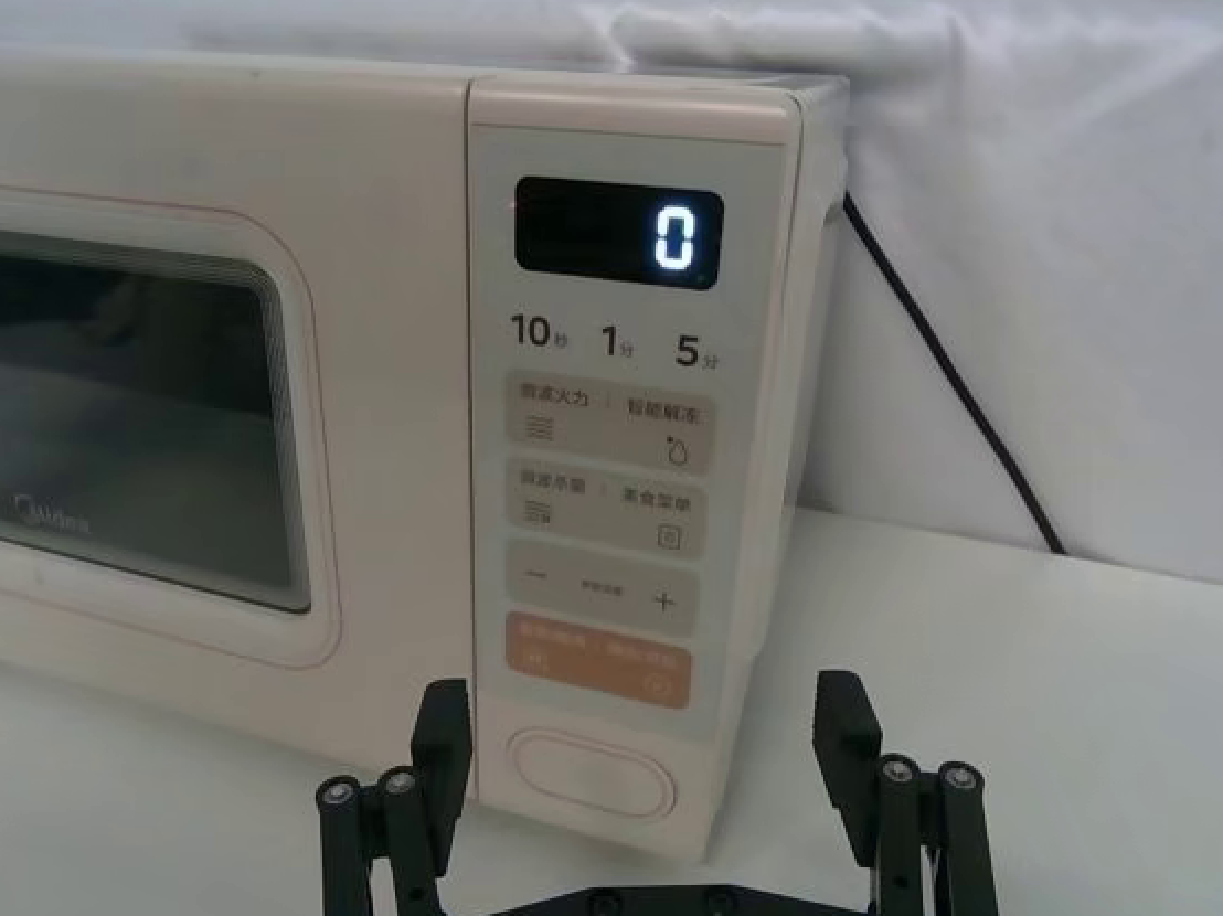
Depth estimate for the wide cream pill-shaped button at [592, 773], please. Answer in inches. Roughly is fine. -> about 11 in
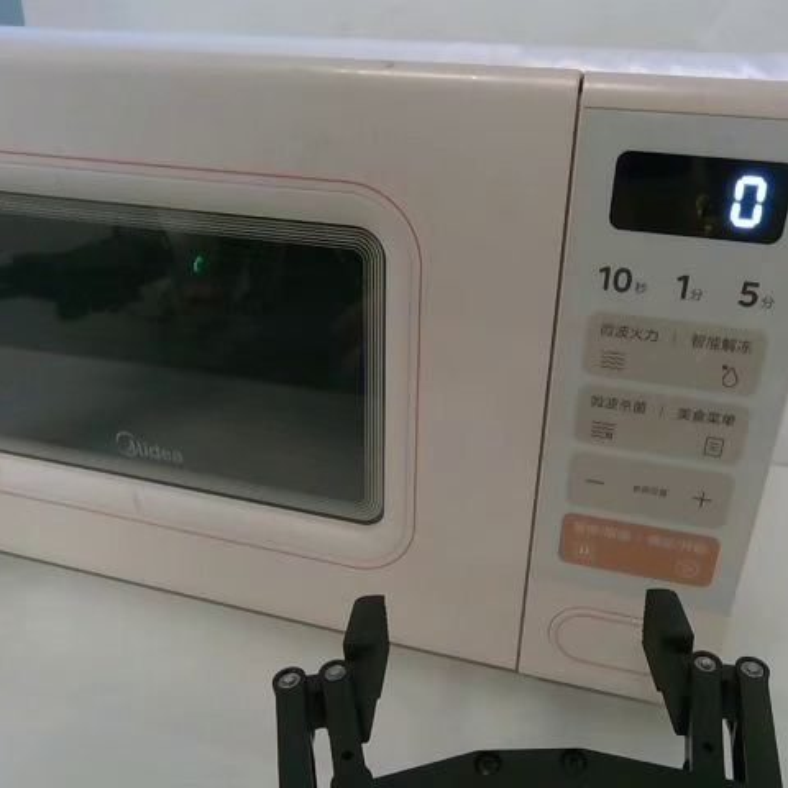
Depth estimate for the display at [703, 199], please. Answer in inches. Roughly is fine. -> about 8 in
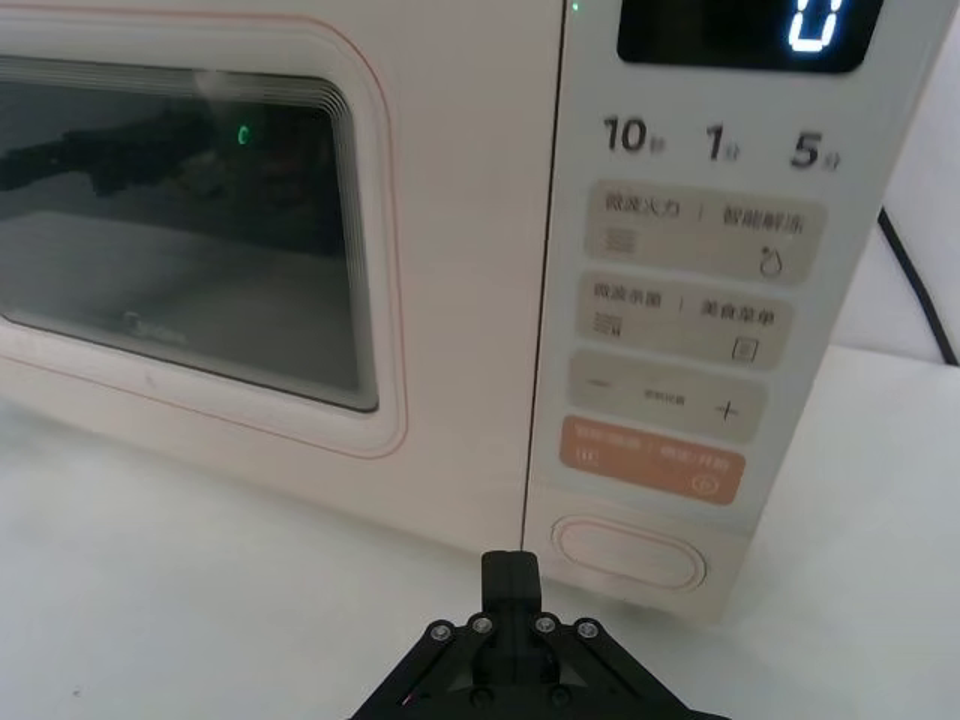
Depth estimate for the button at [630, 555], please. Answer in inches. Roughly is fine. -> about 9 in
